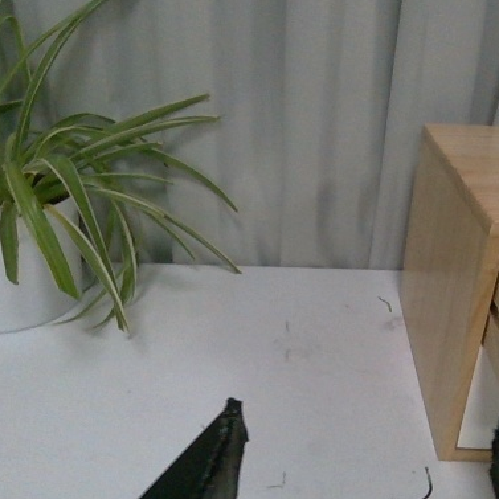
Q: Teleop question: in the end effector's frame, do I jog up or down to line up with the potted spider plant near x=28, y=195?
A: down
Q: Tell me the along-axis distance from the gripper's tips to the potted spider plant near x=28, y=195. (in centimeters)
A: 36.2 cm
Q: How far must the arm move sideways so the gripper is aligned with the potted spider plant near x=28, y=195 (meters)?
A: left by 0.254 m
